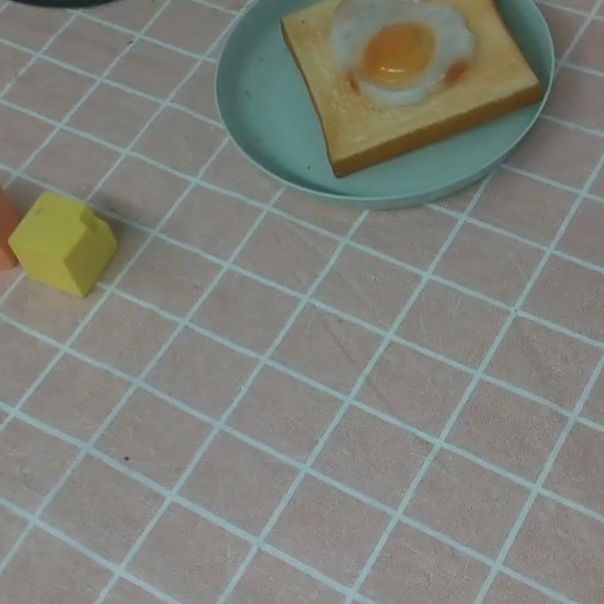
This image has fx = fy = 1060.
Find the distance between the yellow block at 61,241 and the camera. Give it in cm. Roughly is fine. 53 cm
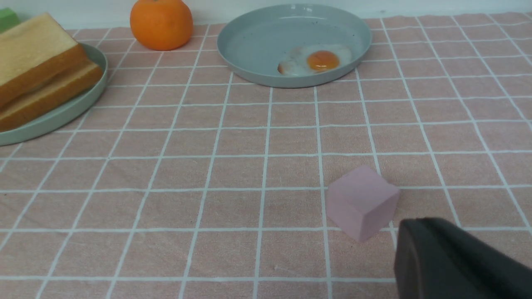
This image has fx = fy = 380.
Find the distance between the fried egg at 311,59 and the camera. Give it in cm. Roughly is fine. 43 cm
